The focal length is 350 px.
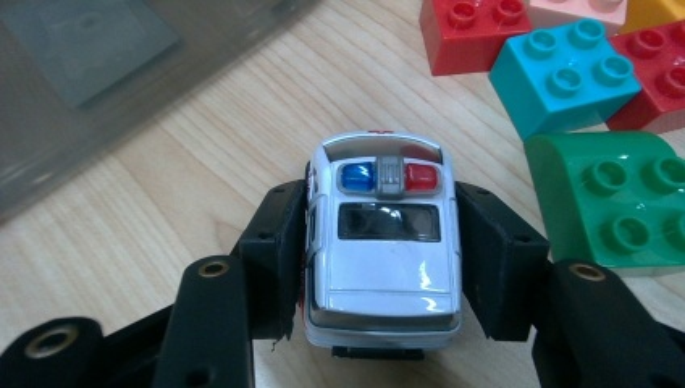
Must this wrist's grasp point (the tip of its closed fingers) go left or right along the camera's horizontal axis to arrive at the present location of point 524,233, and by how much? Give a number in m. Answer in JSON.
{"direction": "right", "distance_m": 0.027}

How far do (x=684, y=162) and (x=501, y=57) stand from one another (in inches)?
2.41

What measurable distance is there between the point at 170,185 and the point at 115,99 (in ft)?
0.152

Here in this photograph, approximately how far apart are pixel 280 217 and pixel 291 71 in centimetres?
8.5

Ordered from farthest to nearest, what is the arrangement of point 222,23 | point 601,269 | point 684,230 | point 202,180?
point 222,23 → point 202,180 → point 684,230 → point 601,269

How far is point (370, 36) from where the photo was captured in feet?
0.480

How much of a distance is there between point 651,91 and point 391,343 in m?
0.112

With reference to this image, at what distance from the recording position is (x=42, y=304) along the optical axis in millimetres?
109

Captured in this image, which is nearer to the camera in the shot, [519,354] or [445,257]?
[445,257]

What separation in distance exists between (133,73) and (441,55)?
122mm

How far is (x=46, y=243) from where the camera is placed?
117mm

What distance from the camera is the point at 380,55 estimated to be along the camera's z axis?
0.142 m

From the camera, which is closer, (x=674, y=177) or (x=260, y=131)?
(x=674, y=177)

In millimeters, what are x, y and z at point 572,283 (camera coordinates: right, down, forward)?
(40, 16, 60)

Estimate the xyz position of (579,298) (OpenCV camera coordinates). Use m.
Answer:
(0.039, 0.017, 0.057)

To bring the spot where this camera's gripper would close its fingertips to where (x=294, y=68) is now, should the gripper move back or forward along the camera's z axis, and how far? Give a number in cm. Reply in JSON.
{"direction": "forward", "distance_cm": 2.9}

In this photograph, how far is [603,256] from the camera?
8.9 cm

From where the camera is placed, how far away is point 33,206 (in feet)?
0.402

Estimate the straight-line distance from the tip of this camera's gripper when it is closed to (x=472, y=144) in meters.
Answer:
0.046

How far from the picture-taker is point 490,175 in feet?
0.393

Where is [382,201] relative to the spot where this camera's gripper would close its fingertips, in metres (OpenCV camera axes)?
(0.000, -0.005, -0.039)

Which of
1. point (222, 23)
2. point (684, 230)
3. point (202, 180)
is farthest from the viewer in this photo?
point (222, 23)

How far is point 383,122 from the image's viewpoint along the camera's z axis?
13.0cm

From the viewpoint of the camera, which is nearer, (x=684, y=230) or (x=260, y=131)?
(x=684, y=230)

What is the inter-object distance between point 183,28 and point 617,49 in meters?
0.165

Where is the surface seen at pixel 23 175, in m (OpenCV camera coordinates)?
(-0.115, -0.006, 0.126)

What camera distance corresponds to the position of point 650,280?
104 mm
